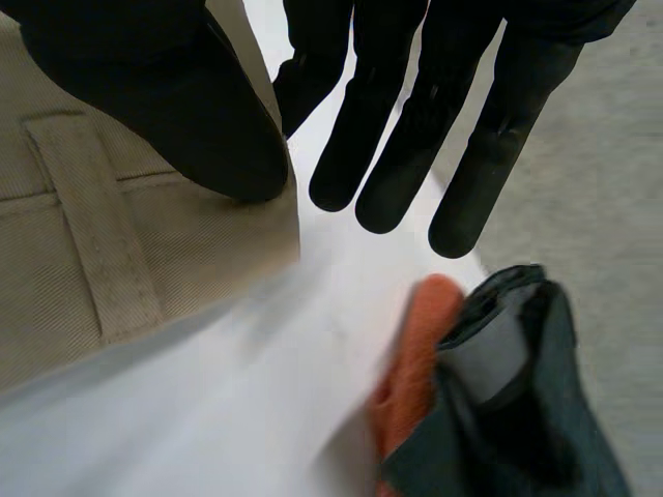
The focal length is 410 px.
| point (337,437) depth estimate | 23 centimeters. |
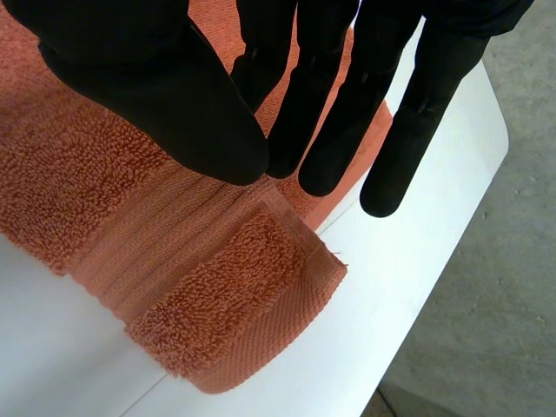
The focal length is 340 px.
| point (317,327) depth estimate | 24 centimeters. |
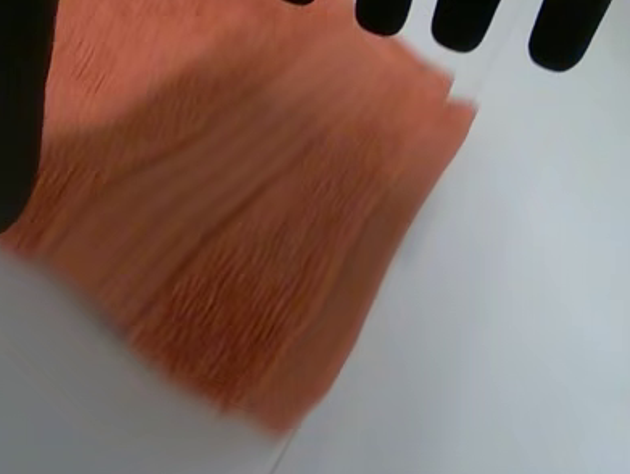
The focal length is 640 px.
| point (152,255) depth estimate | 18 centimeters. |
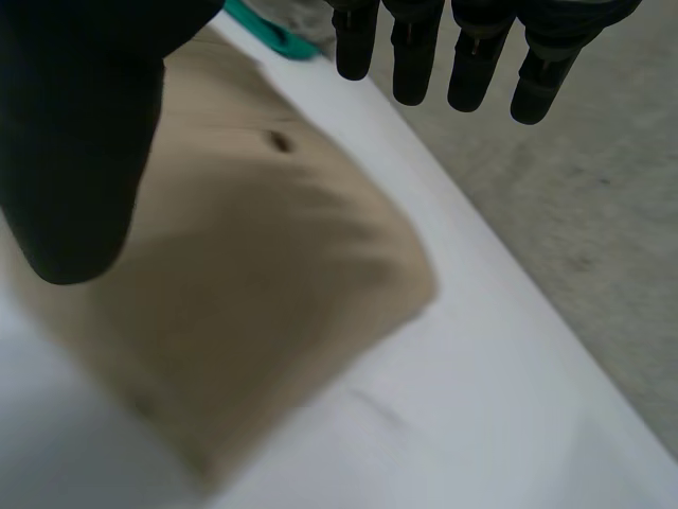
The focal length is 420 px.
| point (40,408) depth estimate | 14 centimeters. |
